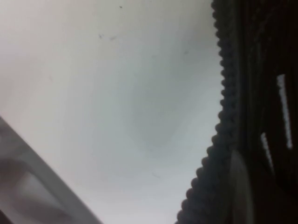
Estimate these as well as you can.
The range from the camera to pixel x=44, y=139 is 27.6 centimeters.
Pixel x=58, y=105 sits 27.1 centimeters from the camera.
From where the picture was taken, pixel x=67, y=58 is about 26.5 centimeters away.
The camera sees pixel x=182, y=66 at a depth of 25.4 centimeters.
A string stretched from pixel x=9, y=126 to pixel x=87, y=213 would measure 11.5 centimeters.
Along the camera's viewing axis, pixel x=9, y=126 is 27.9 centimeters out.
